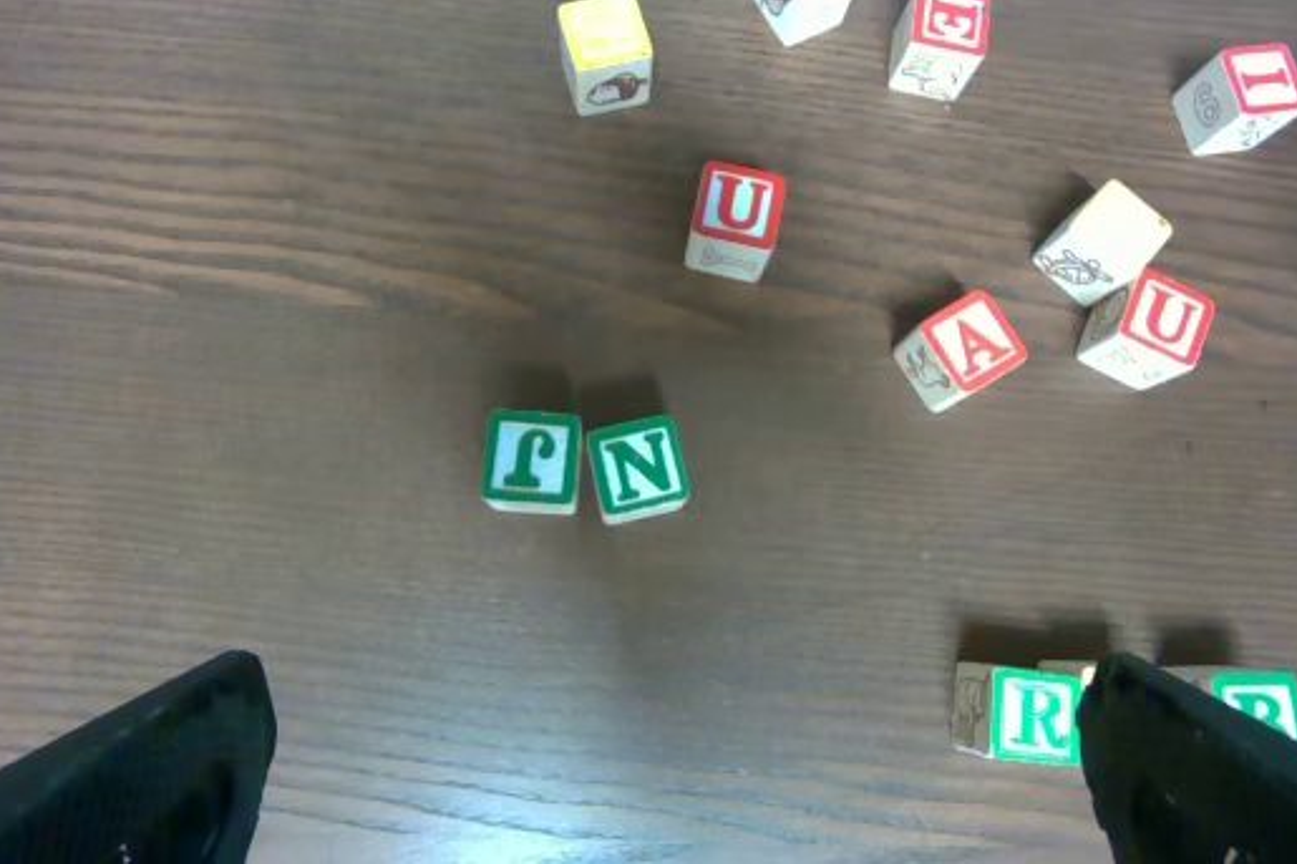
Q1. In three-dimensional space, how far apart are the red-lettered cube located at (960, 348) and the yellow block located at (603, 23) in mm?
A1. Roughly 178 mm.

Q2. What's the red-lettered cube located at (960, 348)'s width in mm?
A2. Maybe 39 mm.

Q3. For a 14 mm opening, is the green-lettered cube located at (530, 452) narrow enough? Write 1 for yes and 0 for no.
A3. 0

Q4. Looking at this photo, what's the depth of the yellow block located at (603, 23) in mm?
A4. 306 mm or so.

